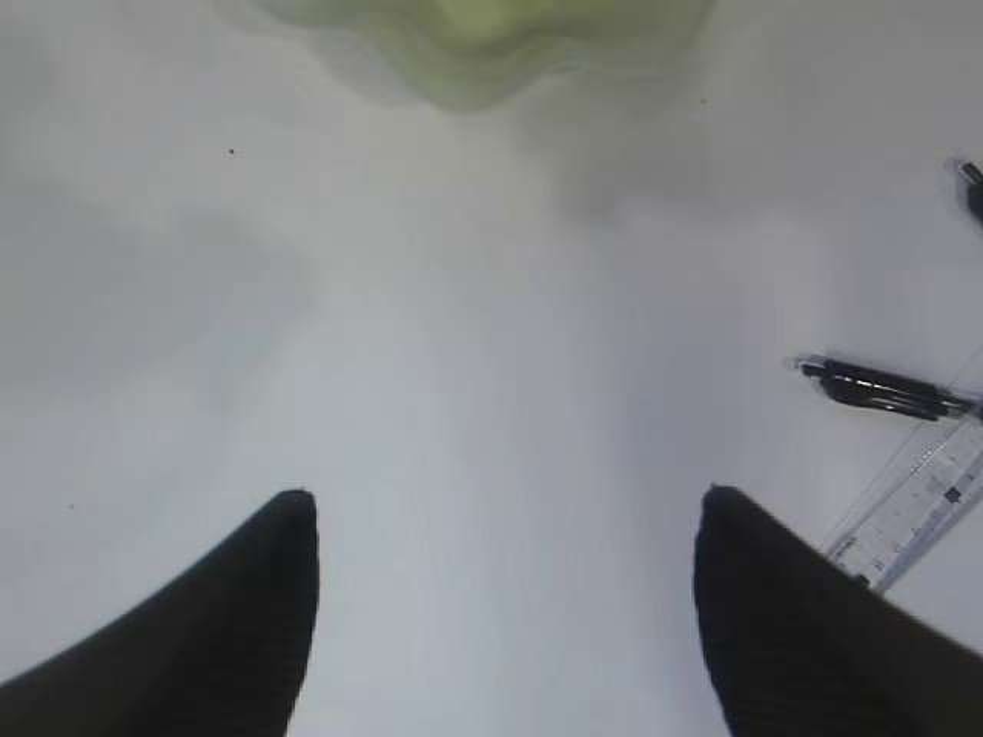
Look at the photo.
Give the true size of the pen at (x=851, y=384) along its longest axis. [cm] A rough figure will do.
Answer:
7
